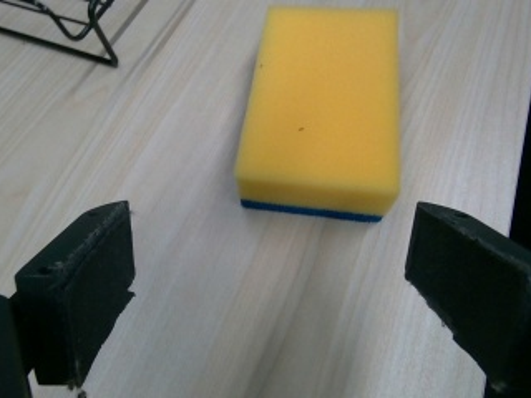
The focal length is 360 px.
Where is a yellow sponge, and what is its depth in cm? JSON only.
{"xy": [317, 158], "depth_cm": 15.4}
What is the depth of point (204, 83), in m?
0.222
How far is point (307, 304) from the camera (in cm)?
16.3
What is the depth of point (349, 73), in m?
0.171
